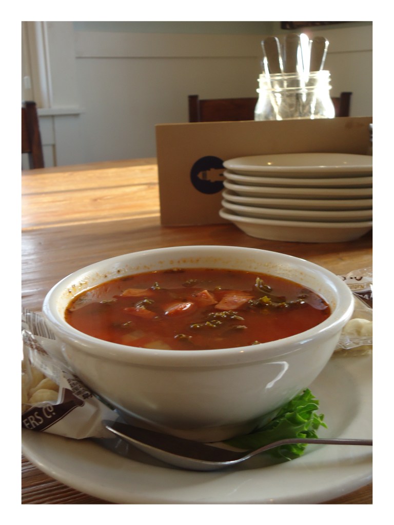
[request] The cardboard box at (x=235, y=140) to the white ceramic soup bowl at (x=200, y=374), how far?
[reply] 0.463 metres
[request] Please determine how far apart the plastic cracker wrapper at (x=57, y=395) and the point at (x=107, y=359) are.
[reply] 0.054 metres
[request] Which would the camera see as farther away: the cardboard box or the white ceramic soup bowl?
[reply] the cardboard box
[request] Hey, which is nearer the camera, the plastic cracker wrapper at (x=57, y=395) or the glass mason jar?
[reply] the plastic cracker wrapper
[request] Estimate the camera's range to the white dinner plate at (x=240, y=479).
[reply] 0.346 metres
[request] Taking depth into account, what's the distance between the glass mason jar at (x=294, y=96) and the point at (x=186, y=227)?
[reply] 0.187 metres
